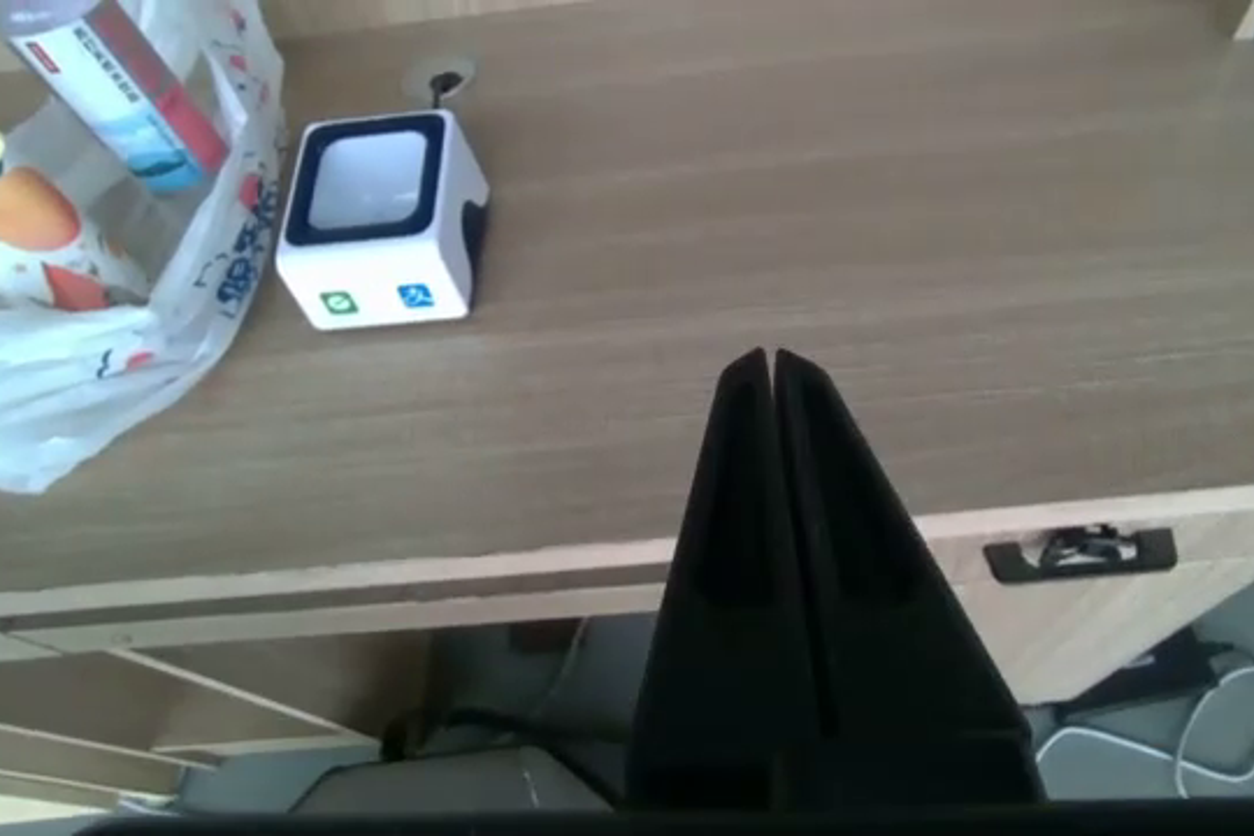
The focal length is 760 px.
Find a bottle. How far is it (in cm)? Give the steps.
Position in the image: (77, 38)
Edges: (77, 112), (148, 42)
Span in pixels = sqrt((148 - 77)**2 + (112 - 42)**2) = 100 px
Actual span ~ 5.5 cm
Depth = focal length * actual span / span in pixels = 760 * 5.5 / 100 = 41.8 cm
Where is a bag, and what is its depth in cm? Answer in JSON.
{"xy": [70, 375], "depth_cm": 38.4}
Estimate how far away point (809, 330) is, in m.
0.44
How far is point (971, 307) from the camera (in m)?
0.45
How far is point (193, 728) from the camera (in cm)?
91.5
